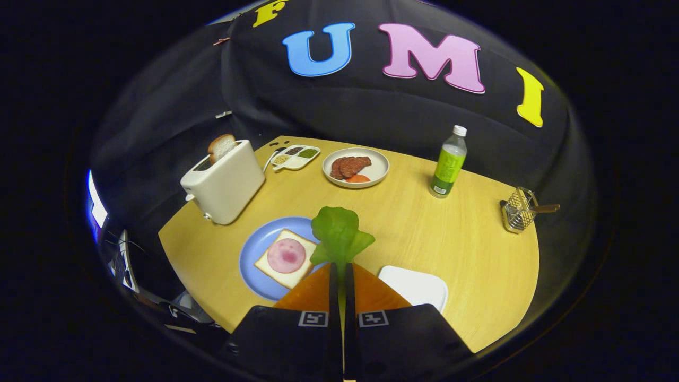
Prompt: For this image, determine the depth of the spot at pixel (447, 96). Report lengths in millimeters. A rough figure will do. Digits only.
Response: 397

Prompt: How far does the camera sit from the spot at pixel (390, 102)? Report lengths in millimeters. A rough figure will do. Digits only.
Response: 511

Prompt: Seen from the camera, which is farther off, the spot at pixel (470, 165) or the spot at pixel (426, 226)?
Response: spot at pixel (470, 165)

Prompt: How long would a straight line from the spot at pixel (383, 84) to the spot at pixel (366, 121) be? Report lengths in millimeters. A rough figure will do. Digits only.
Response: 187

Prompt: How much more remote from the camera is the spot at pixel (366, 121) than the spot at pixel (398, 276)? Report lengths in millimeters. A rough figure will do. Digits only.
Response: 333

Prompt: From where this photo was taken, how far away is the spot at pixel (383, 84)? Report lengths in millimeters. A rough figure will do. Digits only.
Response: 464

